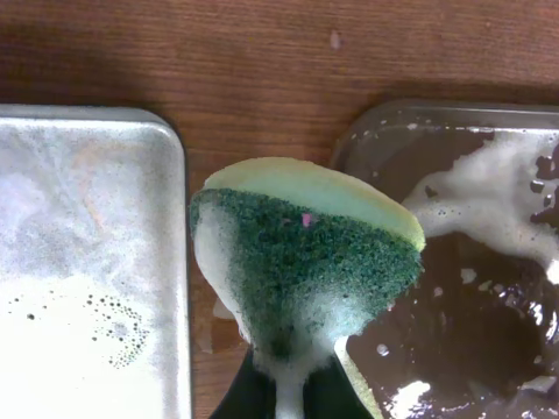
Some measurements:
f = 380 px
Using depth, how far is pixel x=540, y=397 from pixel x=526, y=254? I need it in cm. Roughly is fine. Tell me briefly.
In the real scene, pixel x=540, y=397 and pixel x=526, y=254 are separated by 12 cm, point to point.
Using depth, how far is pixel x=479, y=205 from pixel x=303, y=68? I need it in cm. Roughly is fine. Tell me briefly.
In the real scene, pixel x=479, y=205 and pixel x=303, y=68 are separated by 14 cm, point to point.
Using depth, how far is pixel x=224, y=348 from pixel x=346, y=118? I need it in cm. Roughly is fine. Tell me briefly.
In the real scene, pixel x=224, y=348 and pixel x=346, y=118 are separated by 17 cm, point to point.
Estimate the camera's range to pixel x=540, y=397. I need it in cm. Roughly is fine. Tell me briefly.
Pixel x=540, y=397 is at a depth of 28 cm.
